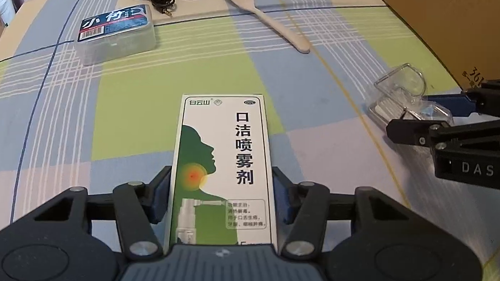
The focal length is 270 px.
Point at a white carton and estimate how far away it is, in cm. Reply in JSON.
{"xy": [222, 200], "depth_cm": 12.8}
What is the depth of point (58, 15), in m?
0.33
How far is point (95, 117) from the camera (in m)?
0.21
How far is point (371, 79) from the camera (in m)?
0.23
